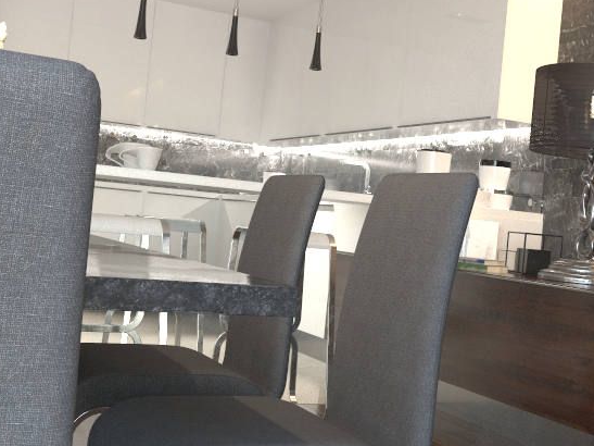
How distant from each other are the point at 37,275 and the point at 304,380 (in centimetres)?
438

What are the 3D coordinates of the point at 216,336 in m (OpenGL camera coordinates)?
(-0.54, -0.78, -6.70)

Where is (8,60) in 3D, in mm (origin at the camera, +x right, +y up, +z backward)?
(-229, 131, -812)

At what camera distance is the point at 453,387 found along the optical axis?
4452mm

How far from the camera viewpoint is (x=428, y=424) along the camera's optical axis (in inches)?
65.2

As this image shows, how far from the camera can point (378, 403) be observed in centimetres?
179

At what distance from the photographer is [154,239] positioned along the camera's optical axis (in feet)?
25.3

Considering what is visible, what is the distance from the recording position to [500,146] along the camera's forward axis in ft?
17.7

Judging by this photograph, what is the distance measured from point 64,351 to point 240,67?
7.44 metres

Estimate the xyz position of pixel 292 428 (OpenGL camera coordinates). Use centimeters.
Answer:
(-1, -35, -168)

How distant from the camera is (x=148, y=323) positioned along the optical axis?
282 inches

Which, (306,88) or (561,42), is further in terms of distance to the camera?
(306,88)

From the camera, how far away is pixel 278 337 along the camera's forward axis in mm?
2314

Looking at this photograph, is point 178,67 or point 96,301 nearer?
point 96,301

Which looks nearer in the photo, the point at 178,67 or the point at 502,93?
the point at 502,93

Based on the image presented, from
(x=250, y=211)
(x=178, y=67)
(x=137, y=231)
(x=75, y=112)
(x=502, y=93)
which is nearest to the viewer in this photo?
(x=75, y=112)

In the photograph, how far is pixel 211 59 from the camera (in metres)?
8.09

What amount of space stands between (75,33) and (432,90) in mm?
3365

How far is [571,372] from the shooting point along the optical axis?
3.59 metres

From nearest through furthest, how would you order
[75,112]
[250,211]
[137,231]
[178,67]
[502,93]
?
[75,112] → [137,231] → [502,93] → [250,211] → [178,67]

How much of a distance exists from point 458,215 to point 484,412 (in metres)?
2.70

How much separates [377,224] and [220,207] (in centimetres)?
600

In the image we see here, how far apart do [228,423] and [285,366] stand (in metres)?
0.63
